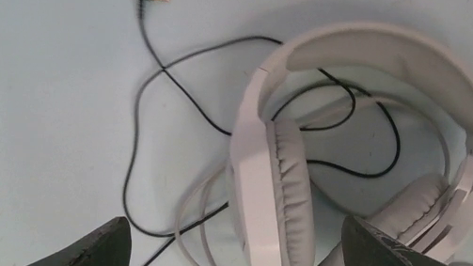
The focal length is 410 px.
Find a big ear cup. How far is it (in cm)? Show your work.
Location: (286, 145)
Endpoints: (275, 203), (310, 199)
Apparent size = √((310 - 275)² + (203 - 199)²) = 35 px
Actual size ≈ 2.1 cm
Depth = focal length · actual size / apparent size = 410 · 2.1 / 35 = 24.6 cm
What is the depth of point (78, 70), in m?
0.365
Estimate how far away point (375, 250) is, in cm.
11.3
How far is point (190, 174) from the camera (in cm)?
35.1
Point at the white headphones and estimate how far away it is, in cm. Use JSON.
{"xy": [430, 213], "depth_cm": 23.9}
